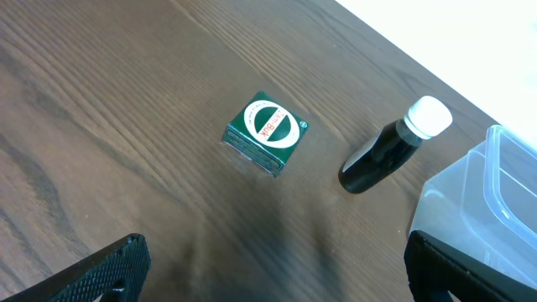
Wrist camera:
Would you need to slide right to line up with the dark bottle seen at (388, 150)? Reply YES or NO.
YES.
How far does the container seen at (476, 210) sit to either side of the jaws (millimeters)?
Right: 164 mm.
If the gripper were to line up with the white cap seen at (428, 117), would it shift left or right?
Right.
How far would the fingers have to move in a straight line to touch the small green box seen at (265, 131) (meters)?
0.163 m.
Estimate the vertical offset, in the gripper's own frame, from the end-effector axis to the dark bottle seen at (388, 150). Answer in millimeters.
Down: 31 mm.
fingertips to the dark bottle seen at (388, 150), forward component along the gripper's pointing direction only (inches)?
5.6 in.
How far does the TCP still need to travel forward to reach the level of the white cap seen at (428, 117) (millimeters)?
129 mm.
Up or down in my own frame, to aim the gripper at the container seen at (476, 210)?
Down.
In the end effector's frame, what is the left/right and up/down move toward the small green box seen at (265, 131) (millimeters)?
Left: 5 mm, down: 21 mm.
